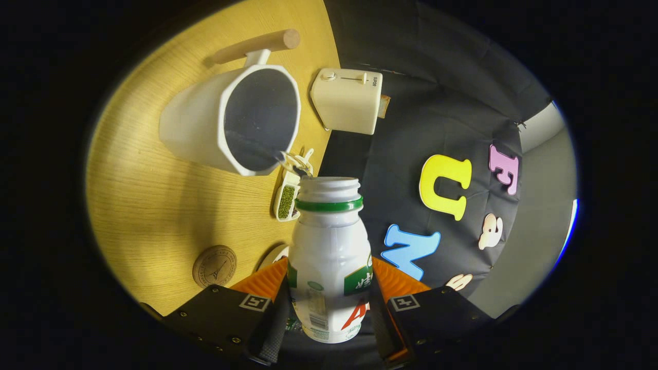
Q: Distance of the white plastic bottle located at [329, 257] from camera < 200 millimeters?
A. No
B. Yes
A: B
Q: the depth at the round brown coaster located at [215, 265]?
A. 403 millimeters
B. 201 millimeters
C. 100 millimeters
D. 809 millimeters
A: B
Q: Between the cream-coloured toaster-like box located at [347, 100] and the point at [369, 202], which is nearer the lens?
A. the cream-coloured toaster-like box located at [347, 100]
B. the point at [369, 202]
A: A
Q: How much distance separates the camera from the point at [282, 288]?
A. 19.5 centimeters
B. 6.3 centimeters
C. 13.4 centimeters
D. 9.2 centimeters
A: D
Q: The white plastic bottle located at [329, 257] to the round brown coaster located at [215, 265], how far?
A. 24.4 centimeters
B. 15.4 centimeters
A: A
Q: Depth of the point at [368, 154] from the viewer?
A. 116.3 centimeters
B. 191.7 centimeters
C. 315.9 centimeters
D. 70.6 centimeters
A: D
